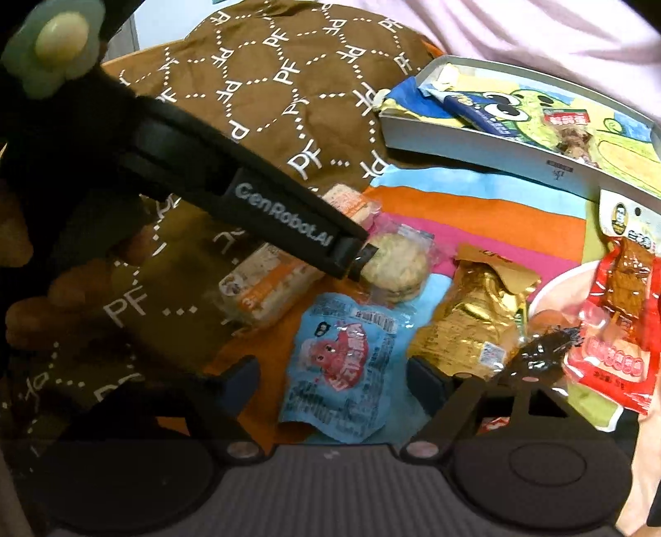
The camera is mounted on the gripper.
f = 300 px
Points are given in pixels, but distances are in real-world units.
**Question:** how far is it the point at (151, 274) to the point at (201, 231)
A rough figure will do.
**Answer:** The estimated distance from the point at (201, 231) to the point at (151, 274) is 6 cm.

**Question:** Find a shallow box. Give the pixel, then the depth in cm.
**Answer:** (474, 142), 21 cm

